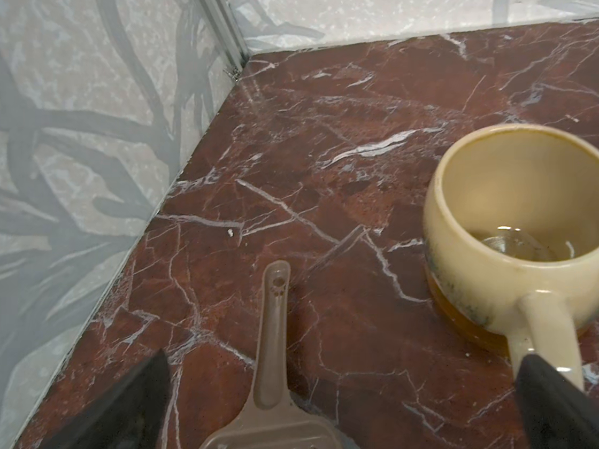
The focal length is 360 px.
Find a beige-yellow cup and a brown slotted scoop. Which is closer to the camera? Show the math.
Beige-yellow cup: at (523, 208), depth ≈ 23.2 cm
Brown slotted scoop: at (268, 435), depth ≈ 20.6 cm
Compare the depths: 20.6 < 23.2
Closer to the camera: brown slotted scoop
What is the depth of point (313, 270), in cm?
28.8
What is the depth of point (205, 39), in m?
0.537
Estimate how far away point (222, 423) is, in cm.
23.2
